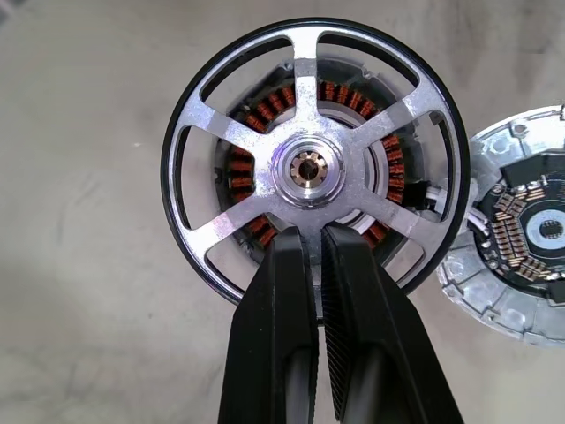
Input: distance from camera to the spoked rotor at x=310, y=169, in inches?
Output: 3.7 inches
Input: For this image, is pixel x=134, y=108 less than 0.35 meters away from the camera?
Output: yes
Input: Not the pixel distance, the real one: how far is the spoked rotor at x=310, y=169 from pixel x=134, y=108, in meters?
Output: 0.087 meters
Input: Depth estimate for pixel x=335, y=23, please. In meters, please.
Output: 0.091 meters
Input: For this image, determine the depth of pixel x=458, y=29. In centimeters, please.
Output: 15.9 centimeters
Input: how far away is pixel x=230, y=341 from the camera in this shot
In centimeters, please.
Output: 6.1 centimeters
